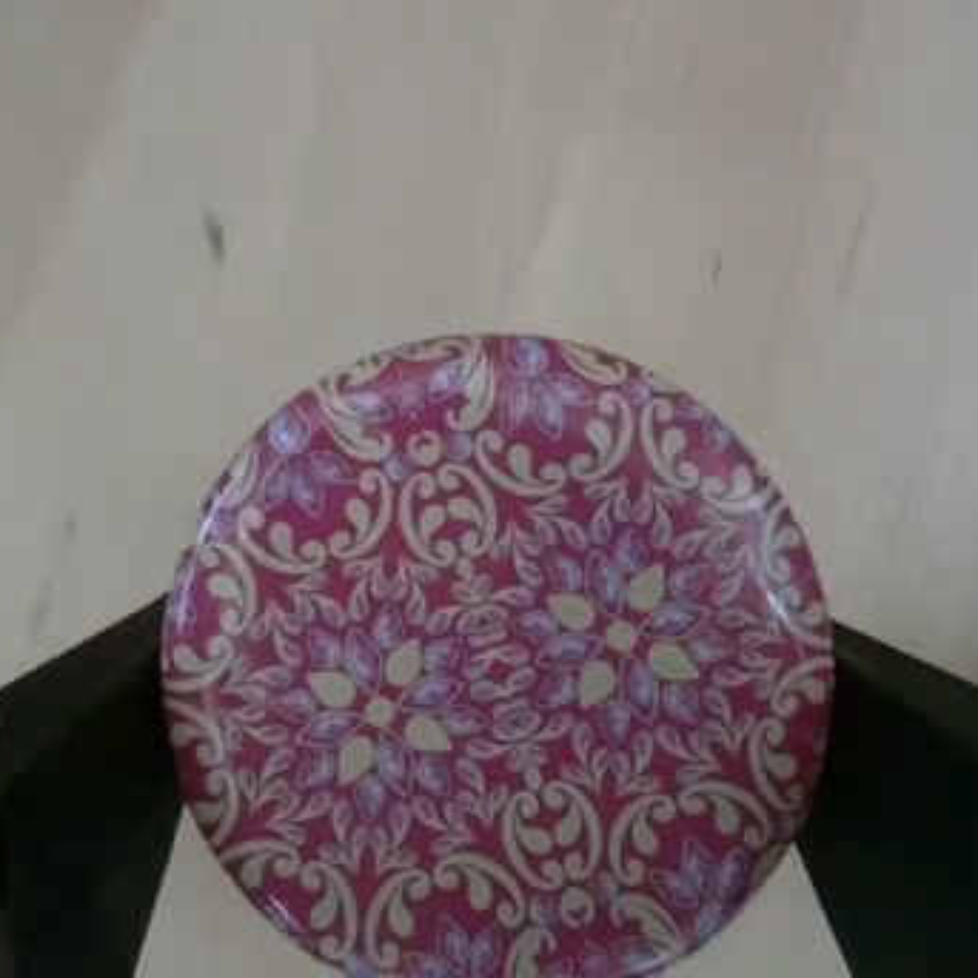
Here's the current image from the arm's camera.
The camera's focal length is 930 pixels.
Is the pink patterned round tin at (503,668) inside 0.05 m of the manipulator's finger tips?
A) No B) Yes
B
